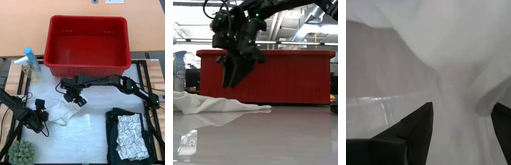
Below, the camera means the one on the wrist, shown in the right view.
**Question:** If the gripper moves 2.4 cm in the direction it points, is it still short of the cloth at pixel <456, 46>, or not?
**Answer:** Yes

